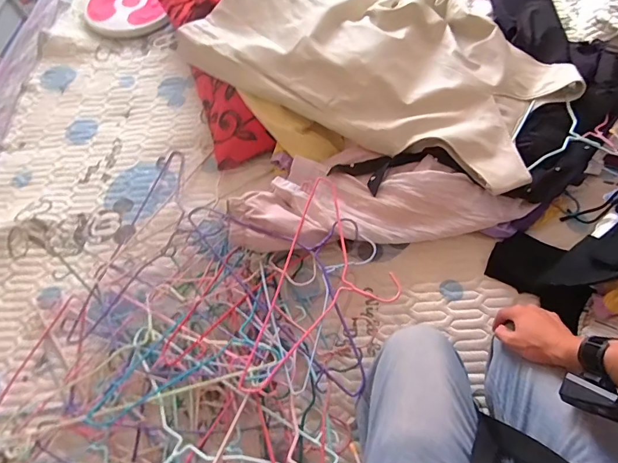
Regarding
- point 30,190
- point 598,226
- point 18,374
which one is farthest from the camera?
point 30,190

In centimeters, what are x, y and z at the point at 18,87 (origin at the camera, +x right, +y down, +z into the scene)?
(-72.9, -37.4, 117.9)

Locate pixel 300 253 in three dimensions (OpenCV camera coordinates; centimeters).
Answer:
(-1.0, 4.0, 81.7)

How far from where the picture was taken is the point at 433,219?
77.6 cm

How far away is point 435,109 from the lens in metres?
0.828

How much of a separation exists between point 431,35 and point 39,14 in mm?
1122

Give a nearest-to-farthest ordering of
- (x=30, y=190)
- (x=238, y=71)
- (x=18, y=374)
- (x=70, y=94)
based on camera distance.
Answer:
(x=18, y=374)
(x=238, y=71)
(x=30, y=190)
(x=70, y=94)

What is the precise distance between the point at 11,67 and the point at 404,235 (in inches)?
45.40

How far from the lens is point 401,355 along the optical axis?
0.605m

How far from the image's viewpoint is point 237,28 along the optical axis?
37.30 inches

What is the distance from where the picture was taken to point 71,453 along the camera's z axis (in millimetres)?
706

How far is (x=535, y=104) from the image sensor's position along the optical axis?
2.655ft

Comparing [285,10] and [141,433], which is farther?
[285,10]

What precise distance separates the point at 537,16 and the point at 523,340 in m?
0.805

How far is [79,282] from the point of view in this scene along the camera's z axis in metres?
0.870

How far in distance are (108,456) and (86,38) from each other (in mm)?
1054

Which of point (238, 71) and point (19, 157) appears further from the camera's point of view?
point (19, 157)

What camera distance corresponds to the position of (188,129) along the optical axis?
40.52 inches

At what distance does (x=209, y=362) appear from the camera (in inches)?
28.21

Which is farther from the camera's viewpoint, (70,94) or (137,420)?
(70,94)

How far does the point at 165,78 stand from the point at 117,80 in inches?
5.18

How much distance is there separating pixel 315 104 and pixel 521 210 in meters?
0.458

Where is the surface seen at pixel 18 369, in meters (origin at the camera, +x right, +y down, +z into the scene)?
(-0.479, 0.230, 0.811)
